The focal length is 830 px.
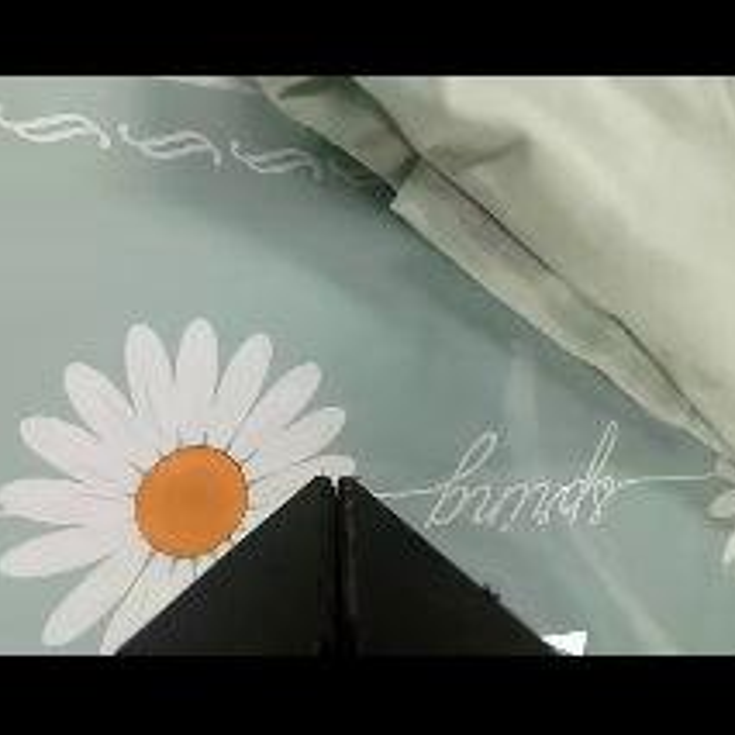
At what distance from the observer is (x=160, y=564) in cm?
26.7

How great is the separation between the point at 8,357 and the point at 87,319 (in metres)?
0.03

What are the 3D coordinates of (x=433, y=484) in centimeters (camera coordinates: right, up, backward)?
(2.5, -4.5, -31.5)

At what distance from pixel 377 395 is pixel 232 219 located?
0.08 metres

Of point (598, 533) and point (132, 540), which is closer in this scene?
point (132, 540)

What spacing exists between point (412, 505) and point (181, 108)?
161mm

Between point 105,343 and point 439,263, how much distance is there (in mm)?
123

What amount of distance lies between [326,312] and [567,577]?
0.16m

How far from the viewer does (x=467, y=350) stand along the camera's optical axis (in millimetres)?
315

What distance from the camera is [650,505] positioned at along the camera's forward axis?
0.37 meters

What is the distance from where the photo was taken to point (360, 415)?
0.970 ft

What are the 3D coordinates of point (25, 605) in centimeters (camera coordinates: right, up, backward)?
(-10.4, -7.2, -24.8)

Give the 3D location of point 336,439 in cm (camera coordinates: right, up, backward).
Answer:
(-1.1, -2.6, -29.2)

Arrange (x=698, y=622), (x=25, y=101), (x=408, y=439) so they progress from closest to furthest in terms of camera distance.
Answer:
(x=25, y=101)
(x=408, y=439)
(x=698, y=622)

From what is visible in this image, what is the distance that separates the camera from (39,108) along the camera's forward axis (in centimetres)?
23.3

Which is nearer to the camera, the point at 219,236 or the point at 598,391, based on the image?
the point at 219,236

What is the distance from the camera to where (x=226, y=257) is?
264 mm

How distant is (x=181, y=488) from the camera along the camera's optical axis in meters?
0.27

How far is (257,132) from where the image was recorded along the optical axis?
0.26 m

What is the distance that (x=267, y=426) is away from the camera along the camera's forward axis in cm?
27.9

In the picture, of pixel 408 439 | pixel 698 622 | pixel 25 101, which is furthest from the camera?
pixel 698 622

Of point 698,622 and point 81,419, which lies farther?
point 698,622

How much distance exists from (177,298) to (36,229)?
0.150ft
